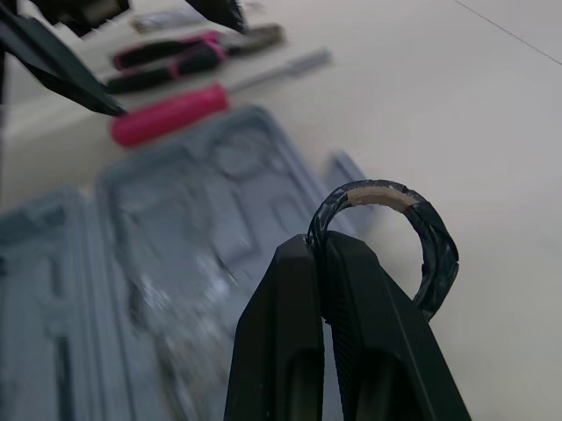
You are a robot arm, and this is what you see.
If I'm looking through this camera, how far away is the tape roll at (435, 239)?
[A] 47 millimeters [B] 83 millimeters
Answer: [B] 83 millimeters
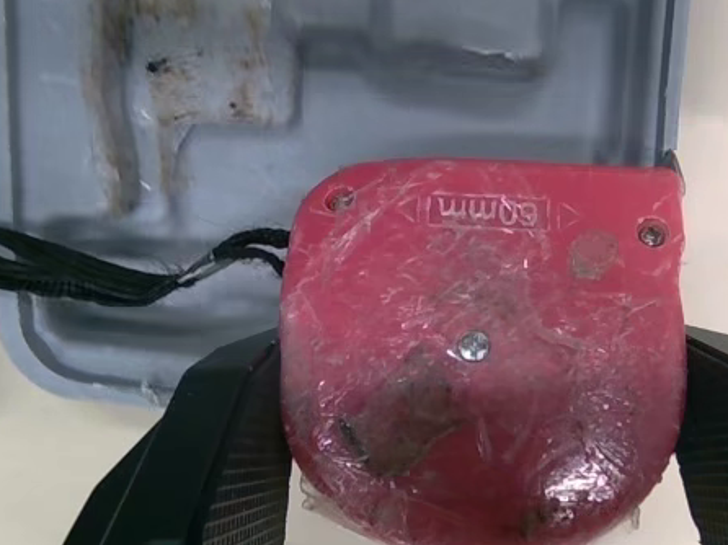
If I'm looking through this camera, how far away is the tape measure at (483, 354)?
[A] 187 millimeters [B] 84 millimeters [C] 125 millimeters [D] 56 millimeters
Answer: [B] 84 millimeters
